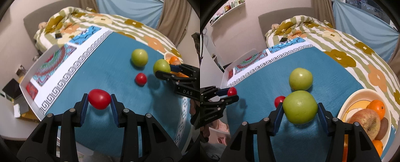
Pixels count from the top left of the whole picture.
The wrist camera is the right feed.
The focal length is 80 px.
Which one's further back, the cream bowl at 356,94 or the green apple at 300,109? It's the cream bowl.
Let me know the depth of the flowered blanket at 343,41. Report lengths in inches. 27.3 inches.
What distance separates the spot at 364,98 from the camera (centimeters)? Its depth is about 14.3 centimeters.
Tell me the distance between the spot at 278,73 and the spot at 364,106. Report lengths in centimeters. It's about 26.2 centimeters.
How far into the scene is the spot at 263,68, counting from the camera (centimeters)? The camera is 24.8 centimeters from the spot at 263,68.
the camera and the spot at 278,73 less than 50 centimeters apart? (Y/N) Y
